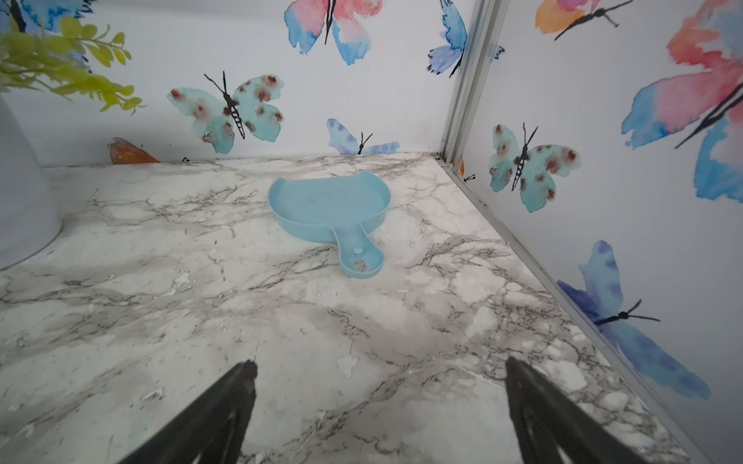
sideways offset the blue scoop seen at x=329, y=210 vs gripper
54 millimeters left to line up with the blue scoop seen at x=329, y=210.
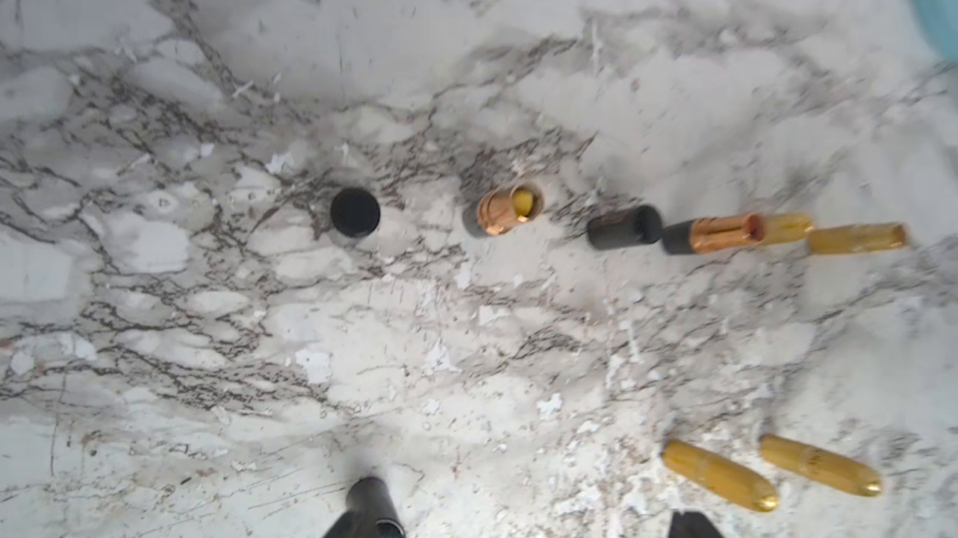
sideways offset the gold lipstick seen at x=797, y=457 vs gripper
173 millimeters right to line up with the gold lipstick seen at x=797, y=457.
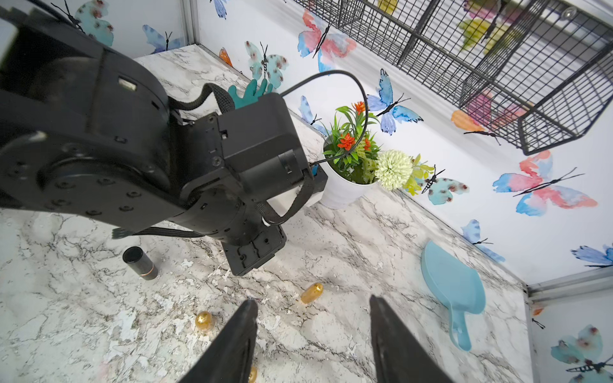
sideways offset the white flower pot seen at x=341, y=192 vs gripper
61 millimeters right to line up with the white flower pot seen at x=341, y=192.
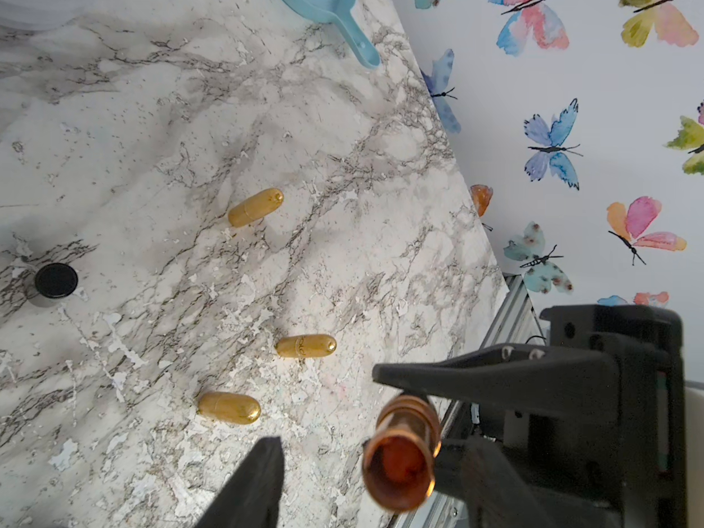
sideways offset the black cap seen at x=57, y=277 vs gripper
180 millimeters left to line up with the black cap seen at x=57, y=277.
